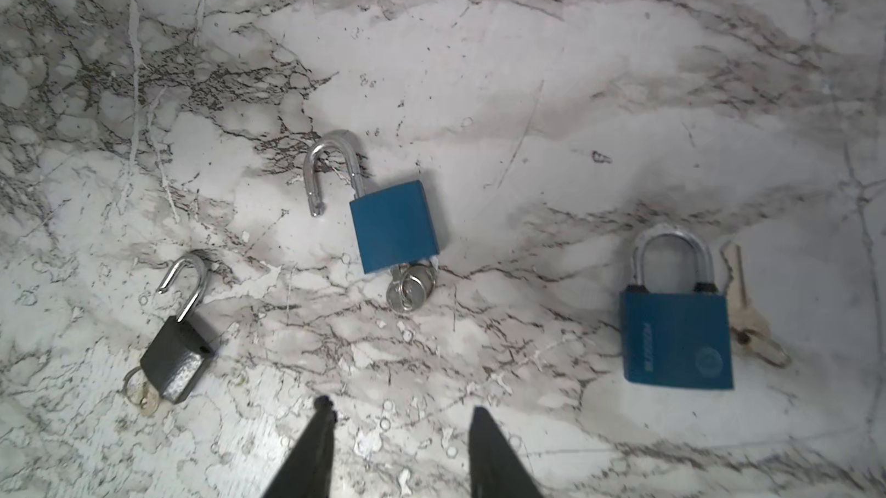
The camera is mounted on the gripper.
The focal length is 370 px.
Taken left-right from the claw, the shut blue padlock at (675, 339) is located 0.108 m to the right.
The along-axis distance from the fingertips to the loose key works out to 0.049 m.
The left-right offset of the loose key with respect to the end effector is 0.143 m to the right.
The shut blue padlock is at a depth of 0.145 m.
